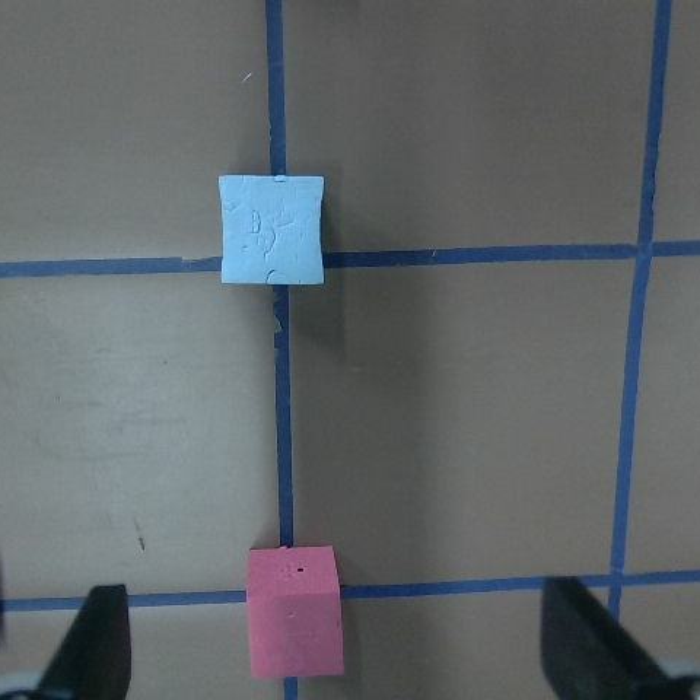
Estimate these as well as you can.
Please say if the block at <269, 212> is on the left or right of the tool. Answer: left
